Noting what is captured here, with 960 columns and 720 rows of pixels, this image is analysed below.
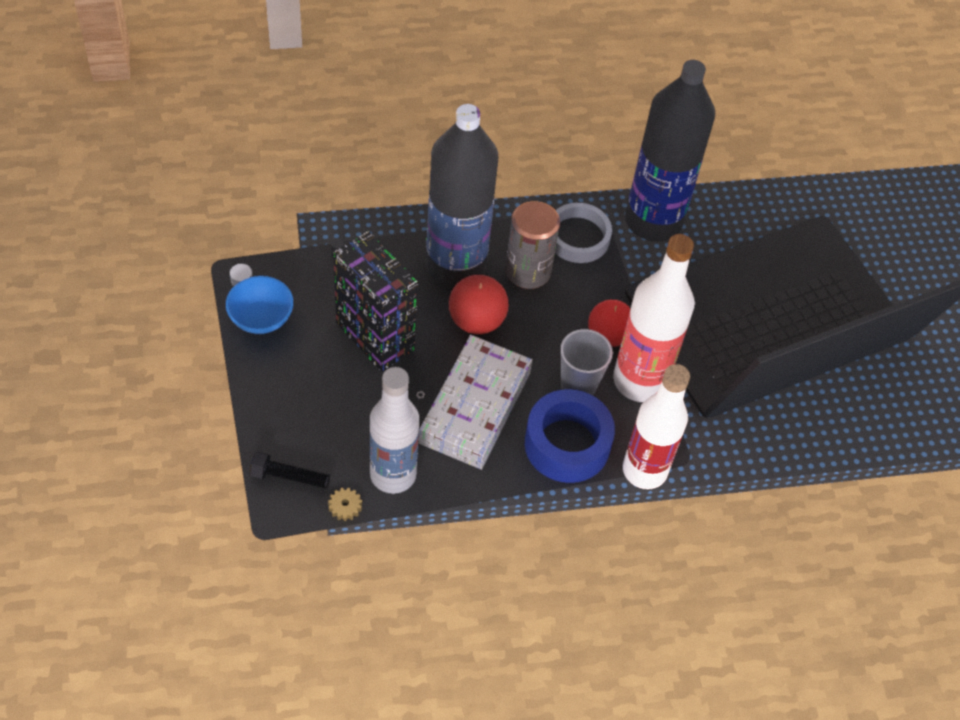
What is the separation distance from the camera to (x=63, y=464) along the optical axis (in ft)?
8.51

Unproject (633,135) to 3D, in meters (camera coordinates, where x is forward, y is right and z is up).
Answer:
(3.129, 0.343, 0.502)

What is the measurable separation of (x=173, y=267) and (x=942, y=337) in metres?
1.55

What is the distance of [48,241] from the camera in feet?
9.41

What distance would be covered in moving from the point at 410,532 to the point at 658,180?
3.008ft

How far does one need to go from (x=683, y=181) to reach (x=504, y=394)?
39.8cm

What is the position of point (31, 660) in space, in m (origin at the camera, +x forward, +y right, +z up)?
(2.386, -0.765, -0.512)

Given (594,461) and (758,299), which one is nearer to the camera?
(594,461)

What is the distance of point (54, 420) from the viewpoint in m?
2.64

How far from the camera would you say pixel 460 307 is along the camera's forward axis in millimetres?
1894

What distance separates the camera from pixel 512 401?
185.8 centimetres

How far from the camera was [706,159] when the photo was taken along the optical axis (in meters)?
3.10

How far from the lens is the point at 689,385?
190.6 cm

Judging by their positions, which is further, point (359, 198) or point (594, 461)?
point (359, 198)

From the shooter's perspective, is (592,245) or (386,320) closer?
(386,320)

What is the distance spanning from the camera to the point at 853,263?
2.04m

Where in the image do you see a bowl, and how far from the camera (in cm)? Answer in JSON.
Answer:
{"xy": [259, 304], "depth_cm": 194.4}

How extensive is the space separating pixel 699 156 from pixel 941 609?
1.11 m
